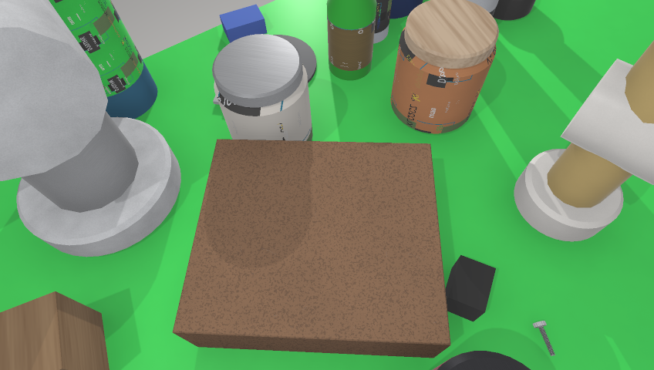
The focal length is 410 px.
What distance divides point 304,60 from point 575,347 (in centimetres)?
39.0

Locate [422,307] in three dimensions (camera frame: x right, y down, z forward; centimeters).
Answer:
(6.5, 8.4, 28.0)

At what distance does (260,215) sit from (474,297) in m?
0.176

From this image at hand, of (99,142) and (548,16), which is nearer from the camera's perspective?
(99,142)

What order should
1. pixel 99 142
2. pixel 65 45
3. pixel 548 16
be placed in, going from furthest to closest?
pixel 548 16 > pixel 99 142 > pixel 65 45

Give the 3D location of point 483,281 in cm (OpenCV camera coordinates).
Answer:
(12.1, 7.5, 31.6)

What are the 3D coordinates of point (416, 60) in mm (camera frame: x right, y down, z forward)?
(80, -110, 362)

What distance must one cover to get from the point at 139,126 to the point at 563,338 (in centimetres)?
41.9

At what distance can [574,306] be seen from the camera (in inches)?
13.22

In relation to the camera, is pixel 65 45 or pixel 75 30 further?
pixel 75 30

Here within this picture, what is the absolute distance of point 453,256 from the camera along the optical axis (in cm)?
36.1

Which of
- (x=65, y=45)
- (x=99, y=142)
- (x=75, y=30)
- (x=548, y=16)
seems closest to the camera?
(x=65, y=45)

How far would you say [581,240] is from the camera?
359 mm

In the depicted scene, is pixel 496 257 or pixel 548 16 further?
pixel 548 16

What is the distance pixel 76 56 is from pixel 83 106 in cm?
3.6

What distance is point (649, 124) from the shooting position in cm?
25.5

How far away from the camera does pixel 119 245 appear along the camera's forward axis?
361 mm

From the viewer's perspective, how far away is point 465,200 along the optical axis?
38.9 cm

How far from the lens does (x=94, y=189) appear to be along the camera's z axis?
33.6 centimetres

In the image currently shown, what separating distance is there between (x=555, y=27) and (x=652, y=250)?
0.968ft

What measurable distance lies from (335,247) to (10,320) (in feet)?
0.749

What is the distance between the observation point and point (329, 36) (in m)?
0.438

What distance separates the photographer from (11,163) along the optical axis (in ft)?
0.844
